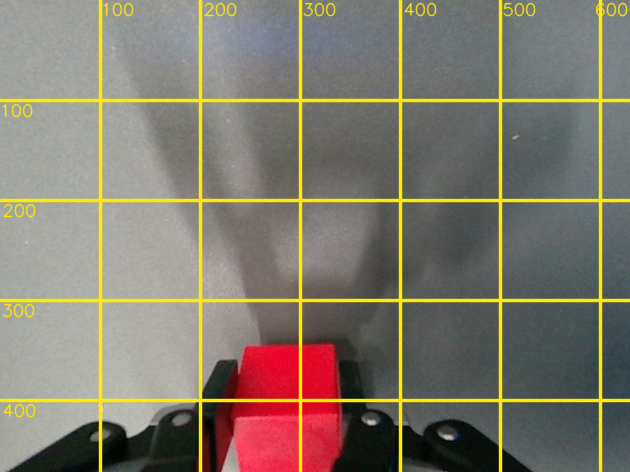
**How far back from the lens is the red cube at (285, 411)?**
136 millimetres

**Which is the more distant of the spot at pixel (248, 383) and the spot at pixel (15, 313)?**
the spot at pixel (15, 313)

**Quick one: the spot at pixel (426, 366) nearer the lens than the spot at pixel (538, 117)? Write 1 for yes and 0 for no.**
0

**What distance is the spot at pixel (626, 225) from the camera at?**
155 millimetres

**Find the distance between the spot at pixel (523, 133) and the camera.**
142 millimetres

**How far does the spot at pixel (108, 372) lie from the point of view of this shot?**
186 millimetres

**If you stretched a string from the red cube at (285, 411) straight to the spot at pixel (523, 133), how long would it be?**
117 millimetres

